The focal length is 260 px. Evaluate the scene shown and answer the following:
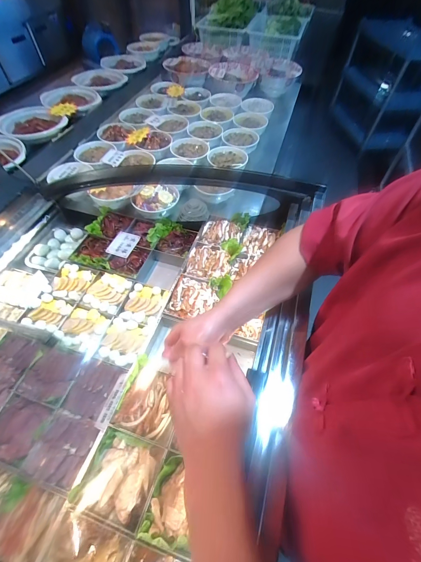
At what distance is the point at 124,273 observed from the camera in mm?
830

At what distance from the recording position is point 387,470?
19.8cm

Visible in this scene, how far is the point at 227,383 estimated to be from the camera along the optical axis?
27.9cm

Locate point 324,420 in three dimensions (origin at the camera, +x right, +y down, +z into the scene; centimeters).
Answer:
(12.2, 15.1, 28.6)

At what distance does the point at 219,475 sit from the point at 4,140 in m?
1.399

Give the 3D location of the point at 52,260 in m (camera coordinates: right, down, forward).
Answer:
(-0.589, -0.077, 0.984)

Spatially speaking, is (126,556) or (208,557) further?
(126,556)

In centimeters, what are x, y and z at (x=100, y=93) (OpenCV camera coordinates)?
(-59.5, -101.6, 143.2)

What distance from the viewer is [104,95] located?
1441 mm

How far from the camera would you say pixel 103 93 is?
144.2cm

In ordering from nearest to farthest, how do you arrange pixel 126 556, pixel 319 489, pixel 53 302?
pixel 319 489, pixel 126 556, pixel 53 302

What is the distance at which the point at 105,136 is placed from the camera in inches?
48.87

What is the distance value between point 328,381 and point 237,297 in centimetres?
17.5

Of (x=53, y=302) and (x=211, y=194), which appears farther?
(x=211, y=194)

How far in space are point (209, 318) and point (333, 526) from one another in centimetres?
26.7

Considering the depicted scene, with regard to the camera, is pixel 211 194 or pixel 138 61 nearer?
pixel 211 194

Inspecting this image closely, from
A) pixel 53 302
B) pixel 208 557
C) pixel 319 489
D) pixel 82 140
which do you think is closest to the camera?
pixel 208 557

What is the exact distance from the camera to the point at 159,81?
5.516 ft

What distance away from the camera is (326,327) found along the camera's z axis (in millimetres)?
387

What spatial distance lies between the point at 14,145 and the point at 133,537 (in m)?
1.338

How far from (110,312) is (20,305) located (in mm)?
310

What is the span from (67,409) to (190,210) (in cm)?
71.9

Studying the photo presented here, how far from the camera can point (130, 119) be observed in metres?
1.369
